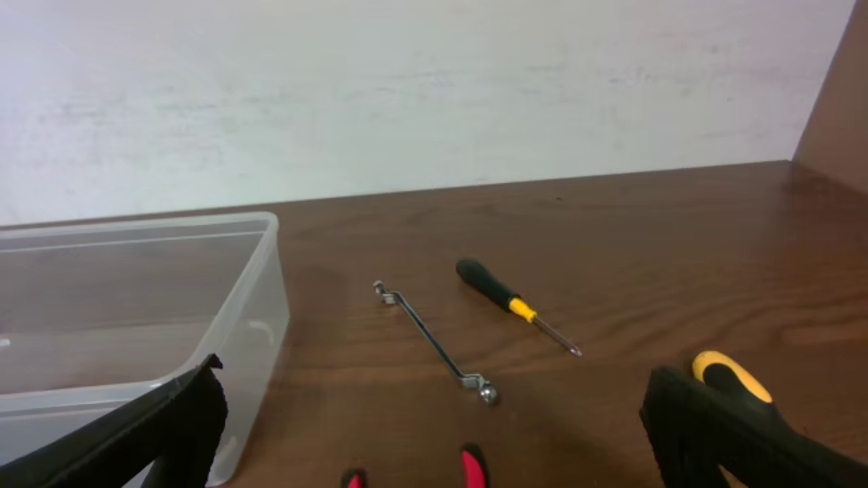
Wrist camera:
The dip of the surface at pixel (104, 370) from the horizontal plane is 1 degree.
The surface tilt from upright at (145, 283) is 8 degrees.
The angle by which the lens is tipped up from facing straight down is 60 degrees.
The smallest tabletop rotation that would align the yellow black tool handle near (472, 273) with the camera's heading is 28 degrees.
